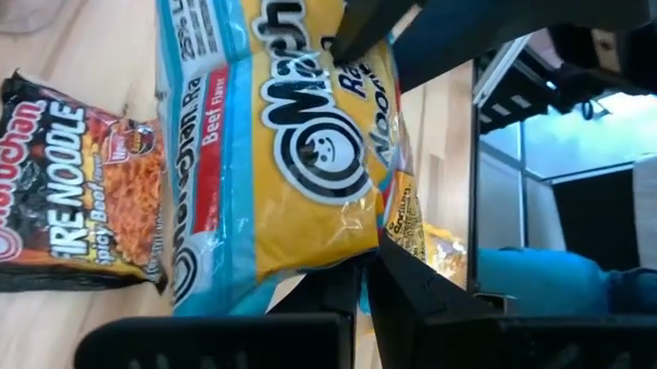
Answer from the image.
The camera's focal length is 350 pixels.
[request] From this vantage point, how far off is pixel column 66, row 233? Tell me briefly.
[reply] 21.2 centimetres, roughly.
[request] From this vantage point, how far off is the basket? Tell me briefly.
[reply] No basket in view, so I can't say.
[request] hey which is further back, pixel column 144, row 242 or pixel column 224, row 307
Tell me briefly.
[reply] Pixel column 144, row 242 is further.
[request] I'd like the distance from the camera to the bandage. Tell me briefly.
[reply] I don't see any bandage in this image.
